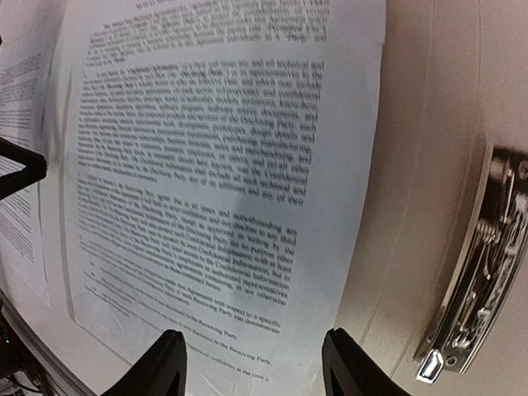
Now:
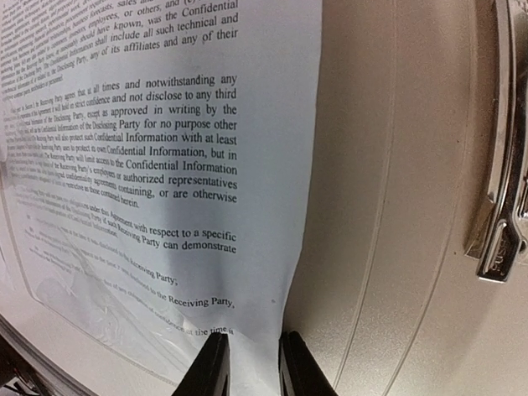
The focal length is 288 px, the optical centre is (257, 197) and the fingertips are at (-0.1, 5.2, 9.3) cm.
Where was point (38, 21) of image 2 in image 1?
[123, 111]
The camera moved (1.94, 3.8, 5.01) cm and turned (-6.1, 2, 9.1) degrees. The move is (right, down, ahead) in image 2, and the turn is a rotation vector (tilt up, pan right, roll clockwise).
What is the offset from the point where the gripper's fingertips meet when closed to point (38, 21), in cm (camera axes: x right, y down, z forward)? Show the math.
Same point in image 1: (123, 111)
Lens distortion: too large to triangulate
Estimated depth: about 9.9 cm
Right of the camera: about -11.3 cm
Down from the camera: about -9.1 cm
From the fingertips = (right, down, depth) - fingertips = (-11.3, -9.1, 9.9) - (-0.1, 5.2, 9.3) = (-11.2, -14.3, 0.6) cm
Would the fingertips close on that exact spot? no
